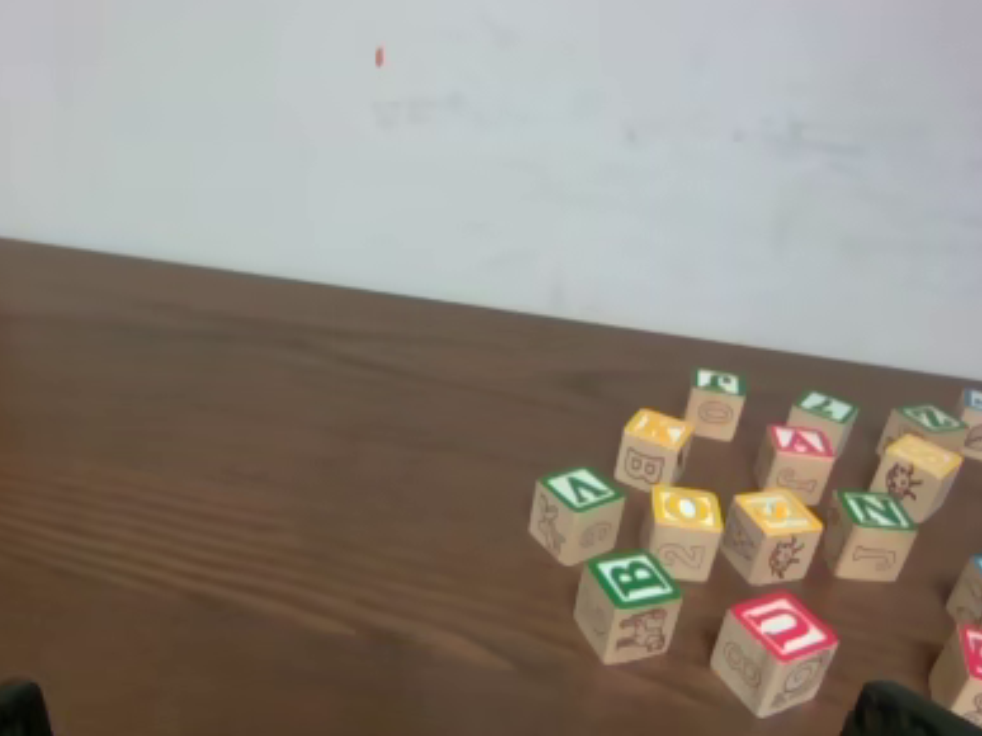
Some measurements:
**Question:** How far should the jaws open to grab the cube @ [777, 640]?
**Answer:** 4.5 centimetres

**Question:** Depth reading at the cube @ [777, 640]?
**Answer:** 30.0 centimetres

